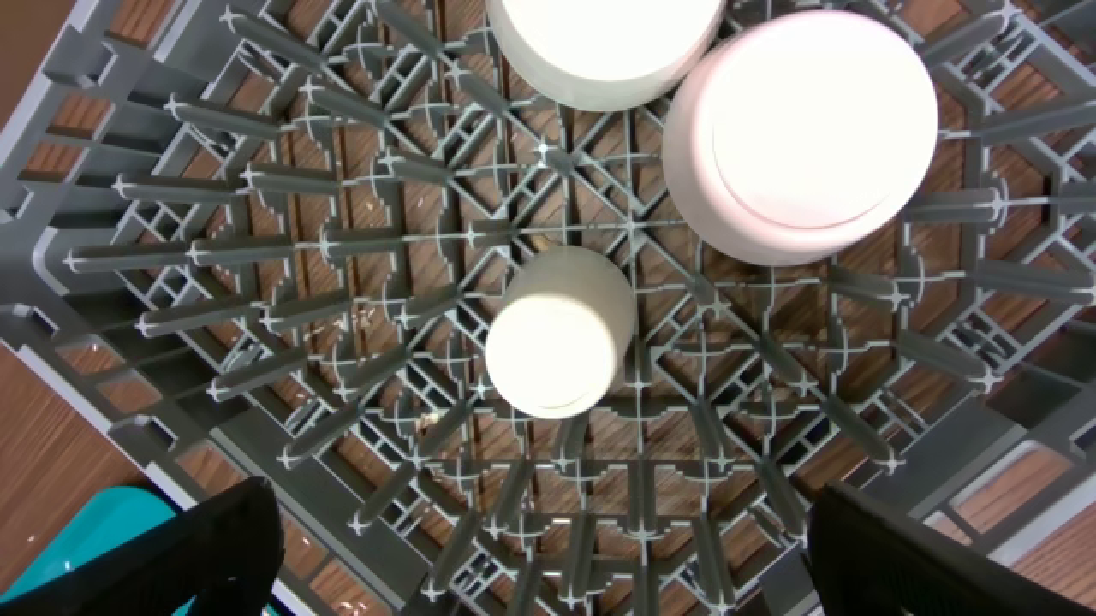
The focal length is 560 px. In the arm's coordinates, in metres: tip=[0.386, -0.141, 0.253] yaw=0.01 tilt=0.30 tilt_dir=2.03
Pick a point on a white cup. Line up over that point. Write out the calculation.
White cup: at (565, 322)
Going straight down, the gripper lands at: (590, 337)
Offset right in the image: about -0.010 m
Offset up in the image: about 0.006 m
Image right, in the arm's axes = (cos(yaw), sin(yaw)) = (cos(0.01), sin(0.01)) = (1.000, 0.010)
Image up, in the arm's axes = (-sin(yaw), cos(yaw)) = (-0.010, 1.000)
Move = offset right * image right + offset up * image up = -0.010 * (1.000, 0.010) + 0.006 * (-0.010, 1.000) = (-0.010, 0.006) m
Goal = tip + move = (0.386, -0.141) + (-0.010, 0.006) = (0.376, -0.135) m
Distance to move = sqrt((-0.010)^2 + 0.006^2) = 0.012 m
Lined up to begin with (within 0.02 m)? 0.012 < 0.02, so yes
